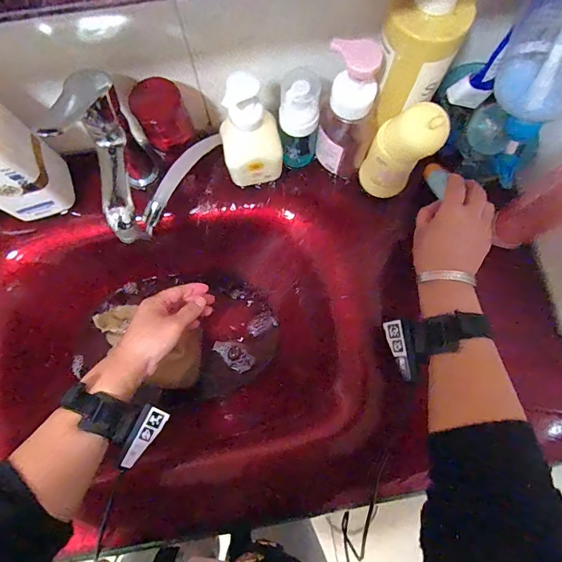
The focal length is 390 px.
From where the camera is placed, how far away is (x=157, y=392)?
1.771 feet

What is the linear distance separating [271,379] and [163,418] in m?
0.17

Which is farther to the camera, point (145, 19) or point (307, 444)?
point (307, 444)

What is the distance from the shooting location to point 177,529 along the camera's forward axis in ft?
1.48

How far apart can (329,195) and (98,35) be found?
1.054ft

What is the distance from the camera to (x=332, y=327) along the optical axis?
56.0cm

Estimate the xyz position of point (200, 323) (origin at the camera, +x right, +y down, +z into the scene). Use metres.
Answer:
(-0.123, 0.065, 0.591)

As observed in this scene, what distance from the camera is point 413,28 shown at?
1.168 feet

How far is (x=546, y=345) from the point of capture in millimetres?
499

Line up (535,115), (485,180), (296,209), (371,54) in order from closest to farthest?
(371,54)
(535,115)
(485,180)
(296,209)

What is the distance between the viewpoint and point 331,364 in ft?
1.76

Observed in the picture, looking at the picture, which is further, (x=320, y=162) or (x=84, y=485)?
(x=320, y=162)

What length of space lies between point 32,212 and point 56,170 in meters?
0.06

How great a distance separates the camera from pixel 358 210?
0.55 meters

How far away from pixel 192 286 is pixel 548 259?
1.473 feet

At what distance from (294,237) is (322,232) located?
1.65 inches

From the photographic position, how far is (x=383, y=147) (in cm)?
41.9

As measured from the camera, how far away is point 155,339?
42.6 centimetres

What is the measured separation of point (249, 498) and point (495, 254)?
450 mm

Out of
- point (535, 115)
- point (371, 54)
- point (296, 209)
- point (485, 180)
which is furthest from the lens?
point (296, 209)

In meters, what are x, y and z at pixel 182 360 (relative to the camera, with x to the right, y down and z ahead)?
(-0.142, 0.116, 0.561)

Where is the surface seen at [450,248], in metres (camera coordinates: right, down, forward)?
(0.175, -0.034, 0.399)

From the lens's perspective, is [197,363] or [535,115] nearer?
[535,115]
